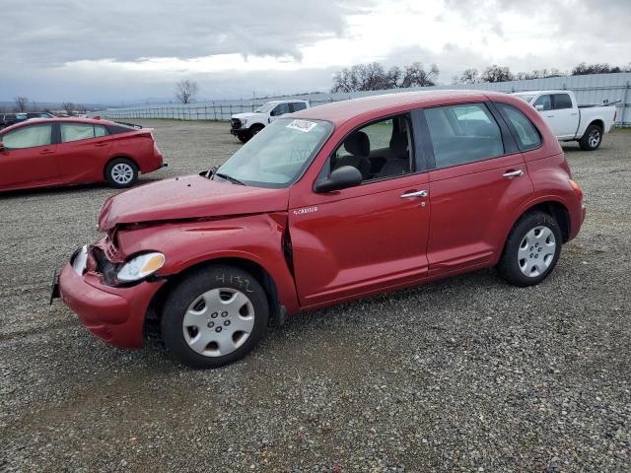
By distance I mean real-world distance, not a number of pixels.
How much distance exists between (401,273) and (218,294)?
146 cm

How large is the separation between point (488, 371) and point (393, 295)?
1370 mm

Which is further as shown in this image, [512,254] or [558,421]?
[512,254]

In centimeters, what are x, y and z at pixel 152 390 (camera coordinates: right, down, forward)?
(-104, 98, 325)

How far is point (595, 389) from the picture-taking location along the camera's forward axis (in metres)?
3.04

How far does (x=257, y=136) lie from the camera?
4.67 meters

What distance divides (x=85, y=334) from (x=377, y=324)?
2299mm

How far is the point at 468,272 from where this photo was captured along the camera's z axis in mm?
4629

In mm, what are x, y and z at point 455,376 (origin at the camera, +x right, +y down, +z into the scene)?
(888, 895, 3248)

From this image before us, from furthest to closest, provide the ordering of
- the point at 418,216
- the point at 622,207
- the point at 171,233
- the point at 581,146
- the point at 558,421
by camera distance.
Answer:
the point at 581,146, the point at 622,207, the point at 418,216, the point at 171,233, the point at 558,421

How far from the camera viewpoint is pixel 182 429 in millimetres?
2869

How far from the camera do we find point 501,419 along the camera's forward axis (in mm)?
2820

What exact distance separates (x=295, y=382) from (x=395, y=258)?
1271 mm

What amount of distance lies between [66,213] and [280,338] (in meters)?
6.19

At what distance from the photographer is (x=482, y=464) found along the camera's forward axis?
2.50 m

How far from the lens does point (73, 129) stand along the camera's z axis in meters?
10.3

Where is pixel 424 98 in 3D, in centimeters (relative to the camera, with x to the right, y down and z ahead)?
(90, -115, 423)

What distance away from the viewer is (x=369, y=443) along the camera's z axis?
106 inches

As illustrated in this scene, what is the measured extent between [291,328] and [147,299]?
49.4 inches

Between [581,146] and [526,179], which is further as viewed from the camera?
[581,146]

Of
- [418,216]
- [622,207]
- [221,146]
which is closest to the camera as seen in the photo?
[418,216]

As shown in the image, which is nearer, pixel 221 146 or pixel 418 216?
pixel 418 216

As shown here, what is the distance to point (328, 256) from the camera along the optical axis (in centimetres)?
366
